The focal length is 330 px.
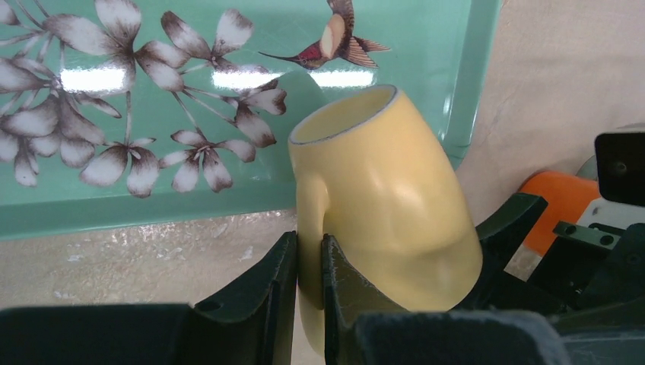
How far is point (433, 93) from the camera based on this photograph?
24.0cm

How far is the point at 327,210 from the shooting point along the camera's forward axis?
136mm

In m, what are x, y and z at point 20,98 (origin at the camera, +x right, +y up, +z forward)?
(-0.139, 0.039, 0.146)

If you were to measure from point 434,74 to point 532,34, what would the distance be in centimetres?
10.7

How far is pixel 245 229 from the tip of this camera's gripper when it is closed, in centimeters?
8.5

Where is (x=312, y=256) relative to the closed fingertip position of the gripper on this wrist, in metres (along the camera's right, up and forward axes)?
(0.002, -0.004, -0.020)

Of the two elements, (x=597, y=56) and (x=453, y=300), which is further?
(x=597, y=56)

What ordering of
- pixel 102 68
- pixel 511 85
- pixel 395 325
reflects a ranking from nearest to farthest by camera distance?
pixel 395 325
pixel 102 68
pixel 511 85

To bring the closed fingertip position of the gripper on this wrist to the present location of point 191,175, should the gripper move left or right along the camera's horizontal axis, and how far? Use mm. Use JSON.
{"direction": "left", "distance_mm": 71}

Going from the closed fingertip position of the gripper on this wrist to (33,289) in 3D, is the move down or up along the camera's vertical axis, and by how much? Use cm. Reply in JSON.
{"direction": "down", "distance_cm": 3.3}

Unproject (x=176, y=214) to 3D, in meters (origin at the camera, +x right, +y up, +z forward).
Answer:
(-0.086, -0.016, 0.185)

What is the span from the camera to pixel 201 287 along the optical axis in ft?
0.723

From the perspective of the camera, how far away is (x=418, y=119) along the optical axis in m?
0.143

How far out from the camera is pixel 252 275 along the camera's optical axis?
94 mm

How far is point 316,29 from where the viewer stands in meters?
0.190

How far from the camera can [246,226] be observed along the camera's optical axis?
218 mm

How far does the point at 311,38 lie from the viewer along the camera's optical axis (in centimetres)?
19.0

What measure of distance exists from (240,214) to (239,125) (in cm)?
5.2

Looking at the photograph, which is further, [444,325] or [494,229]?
[494,229]

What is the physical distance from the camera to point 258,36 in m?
0.178

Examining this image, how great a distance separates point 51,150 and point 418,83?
22.0 cm

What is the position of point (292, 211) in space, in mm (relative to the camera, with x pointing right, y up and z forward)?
(-25, -18, 229)

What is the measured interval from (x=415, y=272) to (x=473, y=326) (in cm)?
11.8

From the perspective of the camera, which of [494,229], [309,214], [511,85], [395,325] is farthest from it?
[511,85]

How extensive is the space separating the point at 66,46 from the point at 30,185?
7.0cm

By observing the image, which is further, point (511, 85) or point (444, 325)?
point (511, 85)

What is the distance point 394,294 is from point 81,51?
18.2 centimetres
